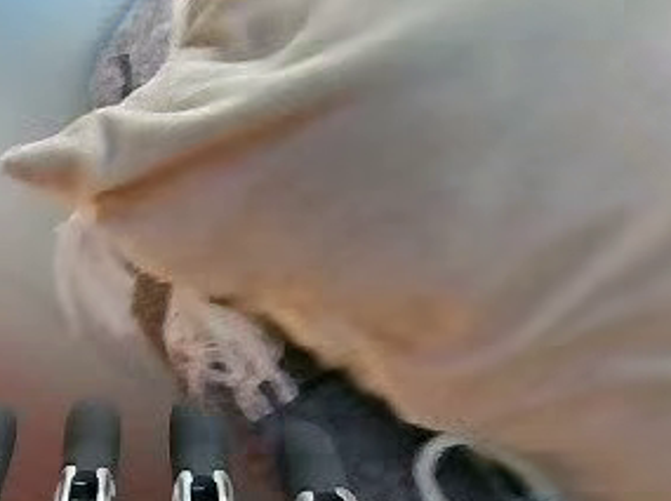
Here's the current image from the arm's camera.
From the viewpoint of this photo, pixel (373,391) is 30.9 cm away.
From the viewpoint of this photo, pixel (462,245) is 24.7 cm away.
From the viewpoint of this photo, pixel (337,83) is 22.9 cm away.
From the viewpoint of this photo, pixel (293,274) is 26.6 cm away.
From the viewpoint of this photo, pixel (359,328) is 27.7 cm away.
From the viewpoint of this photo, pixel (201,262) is 26.9 cm away.
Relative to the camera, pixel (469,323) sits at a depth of 25.9 cm.
